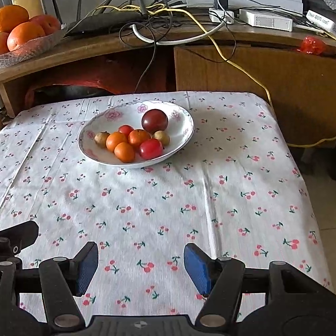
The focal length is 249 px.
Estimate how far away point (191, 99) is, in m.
0.466
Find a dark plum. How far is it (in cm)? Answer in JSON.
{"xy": [155, 121], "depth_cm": 38.0}
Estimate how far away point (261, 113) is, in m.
0.408
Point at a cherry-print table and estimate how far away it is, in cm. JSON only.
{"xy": [140, 206], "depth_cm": 30.9}
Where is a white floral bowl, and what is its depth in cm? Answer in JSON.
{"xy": [183, 121], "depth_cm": 38.6}
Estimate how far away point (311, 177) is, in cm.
62.2
